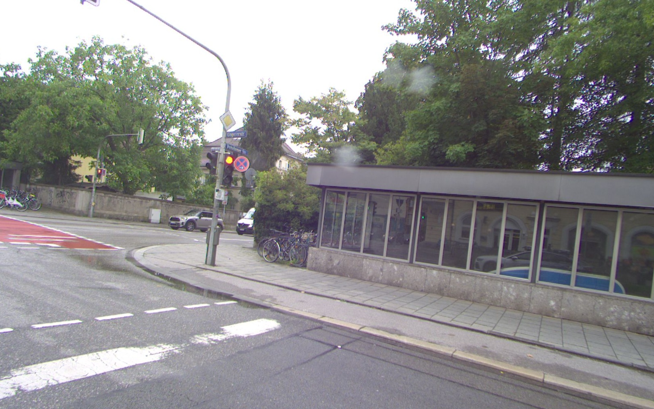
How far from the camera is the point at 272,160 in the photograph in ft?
156

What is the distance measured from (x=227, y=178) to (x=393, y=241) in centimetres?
676

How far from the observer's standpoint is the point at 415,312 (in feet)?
25.2

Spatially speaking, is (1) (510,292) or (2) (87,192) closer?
(1) (510,292)

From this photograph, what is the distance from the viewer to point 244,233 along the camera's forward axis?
32.9 metres

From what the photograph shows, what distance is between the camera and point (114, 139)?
99.3 ft

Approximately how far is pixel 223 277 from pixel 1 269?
4188 mm

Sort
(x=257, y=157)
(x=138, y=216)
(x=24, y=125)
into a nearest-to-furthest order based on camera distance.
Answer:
1. (x=24, y=125)
2. (x=138, y=216)
3. (x=257, y=157)

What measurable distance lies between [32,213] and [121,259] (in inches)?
738

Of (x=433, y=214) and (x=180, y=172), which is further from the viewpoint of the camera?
(x=180, y=172)

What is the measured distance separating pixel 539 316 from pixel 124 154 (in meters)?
30.0

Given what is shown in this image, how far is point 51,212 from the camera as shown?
26.1 meters

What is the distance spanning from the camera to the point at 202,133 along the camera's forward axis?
33526 mm

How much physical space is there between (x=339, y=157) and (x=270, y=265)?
1442 centimetres

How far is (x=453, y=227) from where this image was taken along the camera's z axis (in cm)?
1385

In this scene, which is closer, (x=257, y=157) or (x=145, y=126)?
(x=145, y=126)

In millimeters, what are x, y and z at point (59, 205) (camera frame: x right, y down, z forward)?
(-19303, 119, 28430)

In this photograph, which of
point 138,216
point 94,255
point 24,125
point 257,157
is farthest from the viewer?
point 257,157

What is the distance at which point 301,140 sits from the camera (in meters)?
23.8

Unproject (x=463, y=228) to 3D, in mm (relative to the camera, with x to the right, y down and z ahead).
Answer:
(4660, 816, 13664)

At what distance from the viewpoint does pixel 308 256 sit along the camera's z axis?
39.3ft

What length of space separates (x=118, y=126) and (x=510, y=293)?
2809cm

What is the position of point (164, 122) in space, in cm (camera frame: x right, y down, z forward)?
(-1266, -612, 3112)
